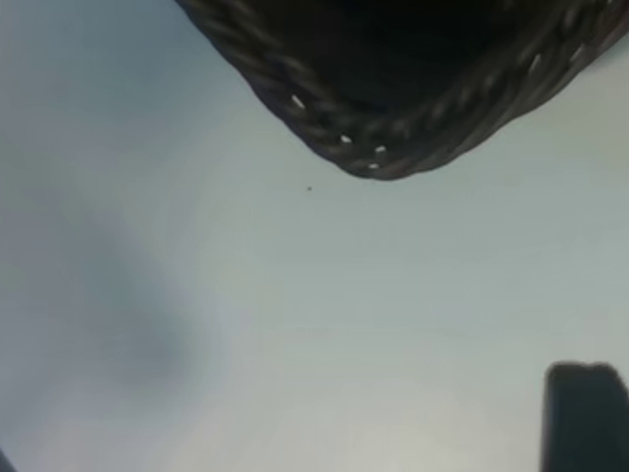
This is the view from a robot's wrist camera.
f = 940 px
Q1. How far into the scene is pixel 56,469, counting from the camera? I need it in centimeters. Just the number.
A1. 40.0

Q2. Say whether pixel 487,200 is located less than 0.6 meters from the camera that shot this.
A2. yes

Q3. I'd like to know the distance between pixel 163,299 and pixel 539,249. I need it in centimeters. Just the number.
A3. 14.9

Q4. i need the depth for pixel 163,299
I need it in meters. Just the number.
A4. 0.387

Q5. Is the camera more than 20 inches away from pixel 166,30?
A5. no

